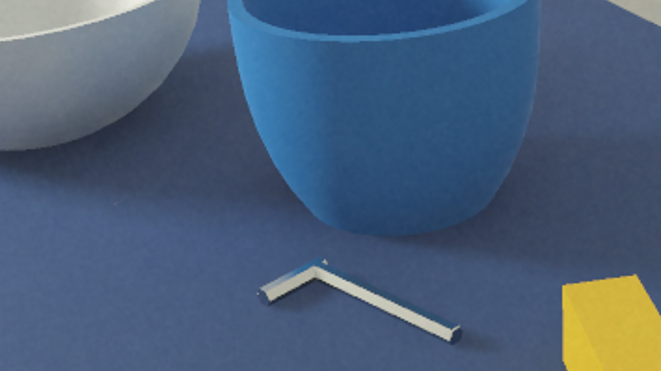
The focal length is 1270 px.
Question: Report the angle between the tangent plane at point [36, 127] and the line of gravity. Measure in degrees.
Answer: 43

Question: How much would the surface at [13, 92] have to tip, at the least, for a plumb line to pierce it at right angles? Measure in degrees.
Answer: 69

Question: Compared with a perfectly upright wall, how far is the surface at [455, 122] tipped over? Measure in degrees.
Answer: 6

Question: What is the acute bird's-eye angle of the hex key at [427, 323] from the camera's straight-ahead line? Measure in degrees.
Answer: 39

